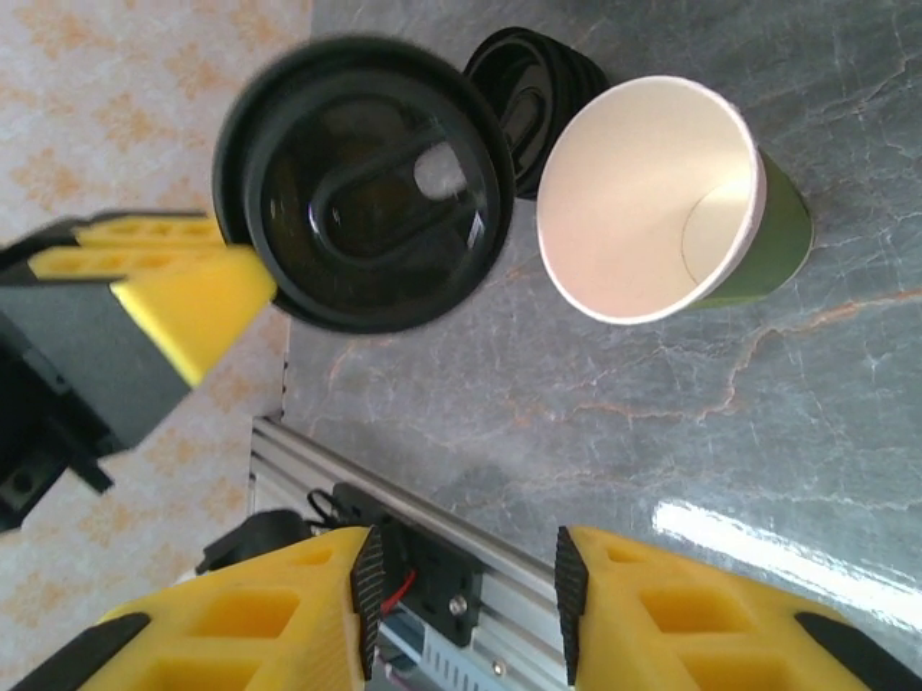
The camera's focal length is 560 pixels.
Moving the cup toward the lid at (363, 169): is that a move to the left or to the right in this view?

left

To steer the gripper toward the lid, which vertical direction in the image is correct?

up

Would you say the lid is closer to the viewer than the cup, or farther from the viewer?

closer

